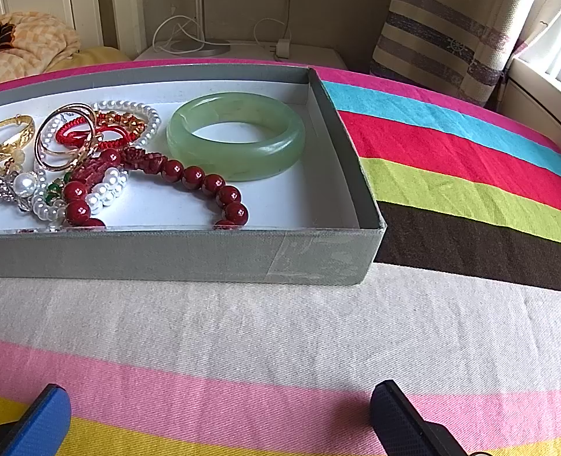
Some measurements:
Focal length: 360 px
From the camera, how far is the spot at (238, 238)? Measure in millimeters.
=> 123mm.
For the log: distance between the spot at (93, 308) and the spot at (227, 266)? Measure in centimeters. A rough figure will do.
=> 6cm.
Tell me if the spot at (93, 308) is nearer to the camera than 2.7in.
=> No.
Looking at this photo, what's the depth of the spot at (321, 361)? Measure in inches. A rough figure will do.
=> 5in.
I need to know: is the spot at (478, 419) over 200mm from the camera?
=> No.
